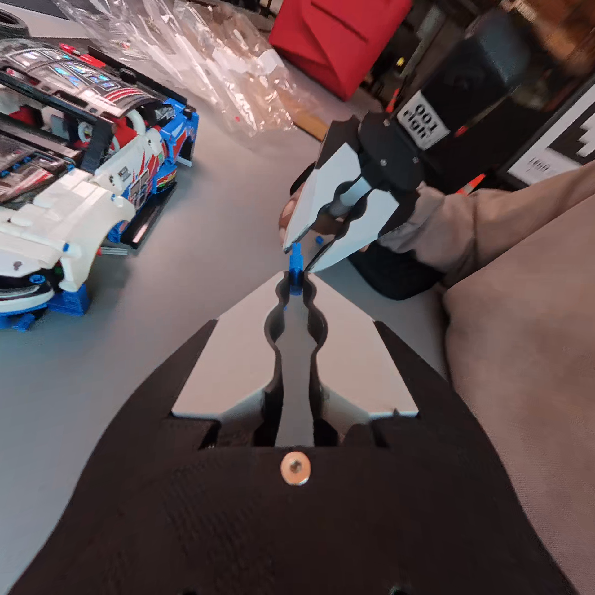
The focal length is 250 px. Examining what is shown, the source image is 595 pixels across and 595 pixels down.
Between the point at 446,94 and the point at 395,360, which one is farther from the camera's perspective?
the point at 446,94

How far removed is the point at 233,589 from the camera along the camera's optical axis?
1.45 inches

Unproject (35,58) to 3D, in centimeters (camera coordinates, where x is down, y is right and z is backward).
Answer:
(-15.0, -16.4, -15.6)

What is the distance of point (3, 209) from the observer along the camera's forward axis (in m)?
0.12

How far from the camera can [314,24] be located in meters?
0.68

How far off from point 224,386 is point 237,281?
6.16 inches

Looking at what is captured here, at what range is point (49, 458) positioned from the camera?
0.11 metres

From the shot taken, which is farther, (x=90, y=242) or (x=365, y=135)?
(x=365, y=135)

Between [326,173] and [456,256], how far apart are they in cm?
27.8

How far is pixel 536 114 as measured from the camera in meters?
0.95

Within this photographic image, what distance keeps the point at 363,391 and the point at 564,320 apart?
0.25 m

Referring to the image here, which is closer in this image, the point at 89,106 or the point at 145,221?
the point at 89,106

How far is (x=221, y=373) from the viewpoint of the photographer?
0.07m

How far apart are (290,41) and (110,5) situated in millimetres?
579

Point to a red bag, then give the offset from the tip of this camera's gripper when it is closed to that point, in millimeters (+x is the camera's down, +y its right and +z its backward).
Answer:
[337, 41], offset (-702, 112, -546)

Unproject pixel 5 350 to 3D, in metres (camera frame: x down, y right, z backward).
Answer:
(0.026, -0.145, -0.124)

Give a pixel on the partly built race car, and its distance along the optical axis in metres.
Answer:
(81, 180), 0.147 metres

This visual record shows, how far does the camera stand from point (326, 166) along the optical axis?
0.594ft

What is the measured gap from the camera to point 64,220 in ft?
0.42
